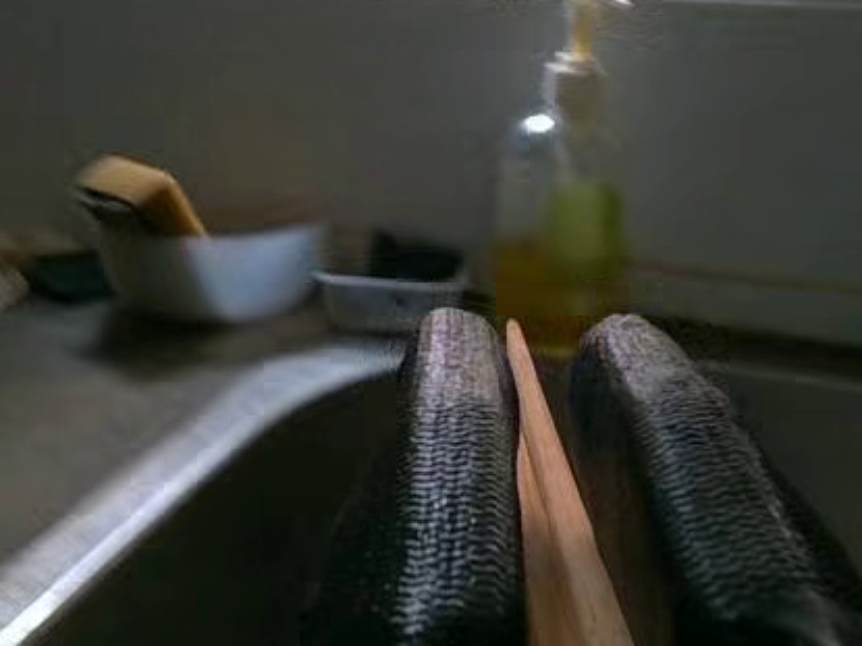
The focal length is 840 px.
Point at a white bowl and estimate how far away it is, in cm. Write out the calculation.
Location: (229, 277)
Edge pixels: (109, 275), (313, 271)
Size in the image = √((313 − 109)² + (275 − 271)²) = 204 px
Physical size ≈ 11.6 cm
Depth = focal length × physical size / size in the image = 840 × 11.6 / 204 = 47.8 cm
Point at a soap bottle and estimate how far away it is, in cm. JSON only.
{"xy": [557, 252], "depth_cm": 45.0}
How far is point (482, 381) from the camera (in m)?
0.08
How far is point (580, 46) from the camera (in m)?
0.44
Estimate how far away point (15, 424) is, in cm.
35.8
